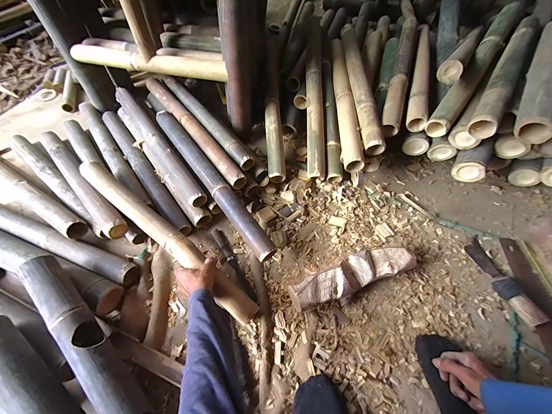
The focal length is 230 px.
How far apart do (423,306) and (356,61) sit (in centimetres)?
79.1

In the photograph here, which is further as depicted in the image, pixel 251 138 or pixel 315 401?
pixel 251 138

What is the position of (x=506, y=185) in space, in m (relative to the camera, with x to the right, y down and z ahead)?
(0.742, -0.069, 0.750)

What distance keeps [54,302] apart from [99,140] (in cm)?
59.6

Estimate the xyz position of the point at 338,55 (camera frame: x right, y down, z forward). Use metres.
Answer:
(0.241, -0.586, 0.903)

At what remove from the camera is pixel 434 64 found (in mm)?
892

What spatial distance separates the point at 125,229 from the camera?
61.9 cm

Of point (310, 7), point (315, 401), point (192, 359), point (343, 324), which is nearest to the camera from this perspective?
point (192, 359)

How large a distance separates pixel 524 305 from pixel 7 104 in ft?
8.030

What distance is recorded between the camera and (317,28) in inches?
34.58

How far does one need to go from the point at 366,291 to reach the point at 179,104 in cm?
87.9

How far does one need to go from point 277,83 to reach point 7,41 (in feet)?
6.962

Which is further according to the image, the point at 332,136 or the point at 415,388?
the point at 332,136

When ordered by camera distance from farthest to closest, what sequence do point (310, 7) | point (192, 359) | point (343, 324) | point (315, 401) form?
point (310, 7) > point (343, 324) > point (315, 401) > point (192, 359)

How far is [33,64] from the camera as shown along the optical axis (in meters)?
1.528

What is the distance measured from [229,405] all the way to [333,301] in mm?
356

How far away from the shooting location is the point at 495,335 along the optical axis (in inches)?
21.49

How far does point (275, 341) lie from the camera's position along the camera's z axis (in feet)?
1.827

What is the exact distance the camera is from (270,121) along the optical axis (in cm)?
80.7

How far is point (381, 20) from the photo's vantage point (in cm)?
107.5

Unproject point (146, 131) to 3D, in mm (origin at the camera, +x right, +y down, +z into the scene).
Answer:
(-434, -255, 784)

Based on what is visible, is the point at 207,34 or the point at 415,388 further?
the point at 207,34

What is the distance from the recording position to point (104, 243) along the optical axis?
0.698 meters
